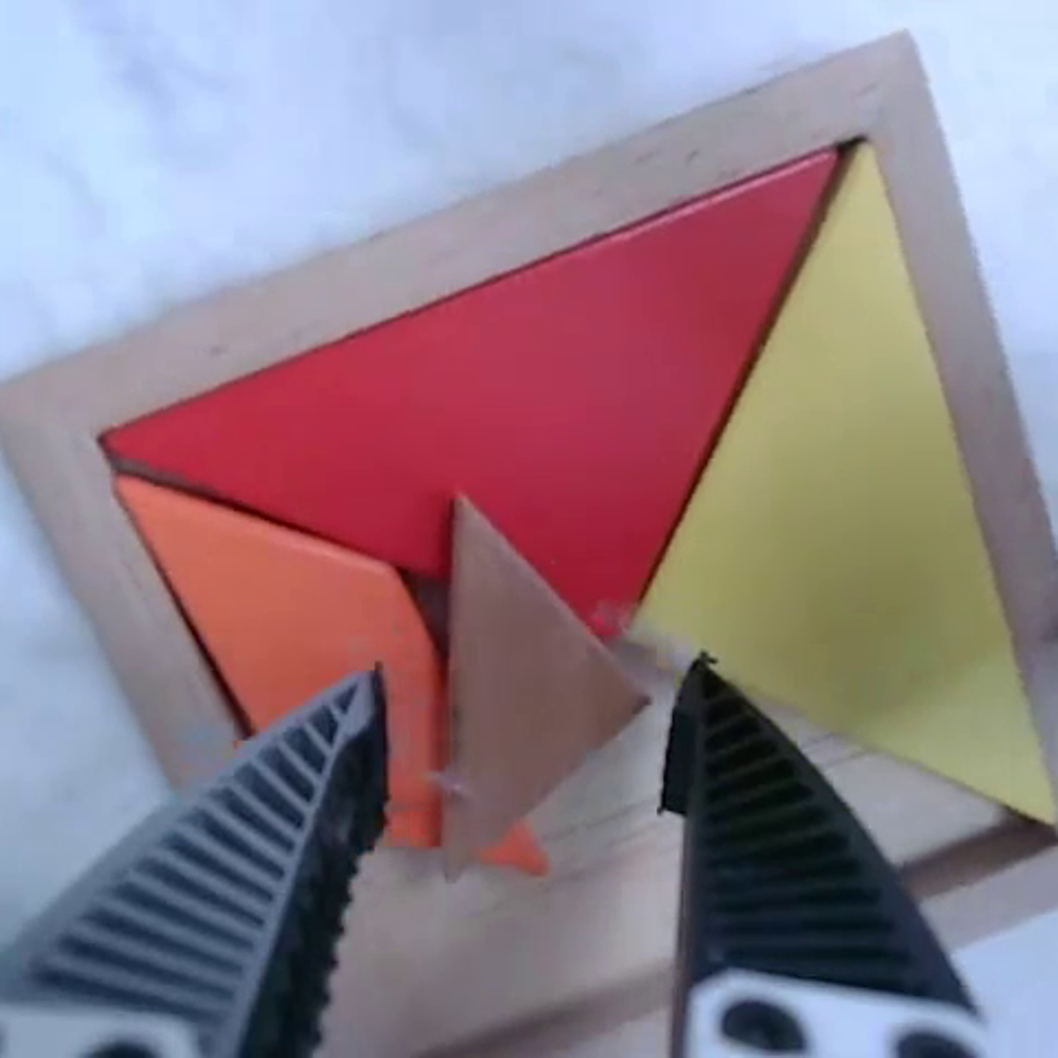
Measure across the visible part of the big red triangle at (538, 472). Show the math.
True size ≈ 4.6 cm
Endpoints: (466, 290), (601, 631)
Size in the image = √((601 − 466)² + (631 − 290)²) = 367 px
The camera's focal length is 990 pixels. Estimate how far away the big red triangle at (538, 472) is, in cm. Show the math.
Depth = focal length × true size / size in the image = 990 × 4.6 / 367 = 12.4 cm
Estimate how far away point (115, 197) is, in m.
0.122
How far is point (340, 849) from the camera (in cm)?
10.3
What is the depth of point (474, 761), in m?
0.131
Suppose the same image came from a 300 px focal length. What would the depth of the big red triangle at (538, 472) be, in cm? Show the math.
Depth = focal length × true size / size in the image = 300 × 4.6 / 367 = 3.8 cm
